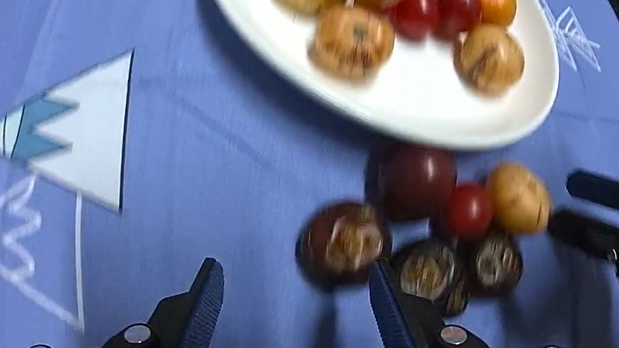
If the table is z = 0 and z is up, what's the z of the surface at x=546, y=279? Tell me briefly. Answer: Its height is 0.0 inches.
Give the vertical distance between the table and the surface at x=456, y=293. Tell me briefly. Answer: Its height is 0.8 inches.
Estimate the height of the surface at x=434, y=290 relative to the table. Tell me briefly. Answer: It's 0.8 inches up.
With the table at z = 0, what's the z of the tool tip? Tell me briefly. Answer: I'd estimate 1.3 inches.
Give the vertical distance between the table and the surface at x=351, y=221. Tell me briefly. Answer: Its height is 0.8 inches.
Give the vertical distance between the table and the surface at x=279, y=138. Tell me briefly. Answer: It's 0.0 inches up.
